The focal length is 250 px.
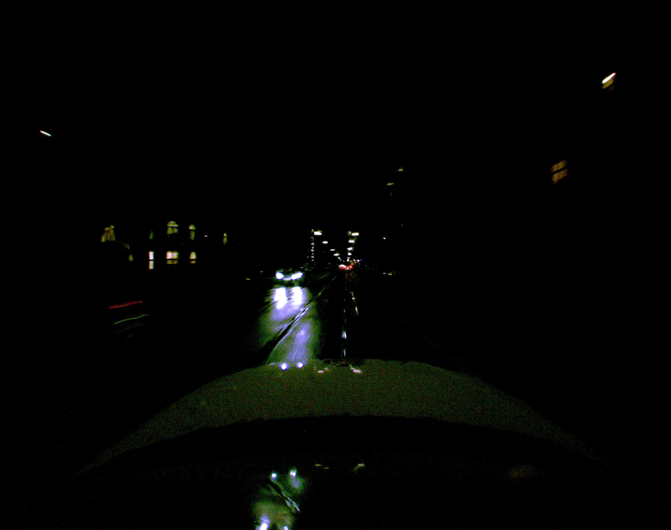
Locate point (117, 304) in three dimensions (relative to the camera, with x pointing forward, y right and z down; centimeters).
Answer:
(470, -416, 77)

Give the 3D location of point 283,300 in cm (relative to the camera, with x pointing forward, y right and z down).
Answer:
(1108, -250, 160)

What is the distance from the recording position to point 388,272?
2963 centimetres

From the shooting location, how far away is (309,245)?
60.6m

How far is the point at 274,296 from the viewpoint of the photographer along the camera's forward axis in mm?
12284

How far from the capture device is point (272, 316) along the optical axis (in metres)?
7.45

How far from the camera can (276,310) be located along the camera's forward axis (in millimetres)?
8428

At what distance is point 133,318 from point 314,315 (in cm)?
430

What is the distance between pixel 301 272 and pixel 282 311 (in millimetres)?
13553

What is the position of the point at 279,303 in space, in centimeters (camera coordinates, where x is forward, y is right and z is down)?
(993, -238, 157)

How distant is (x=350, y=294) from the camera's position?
12534mm

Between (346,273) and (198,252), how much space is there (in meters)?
33.5

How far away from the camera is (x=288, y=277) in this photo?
20986 millimetres

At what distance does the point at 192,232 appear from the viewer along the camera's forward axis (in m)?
32.2

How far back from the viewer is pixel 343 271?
5964 cm
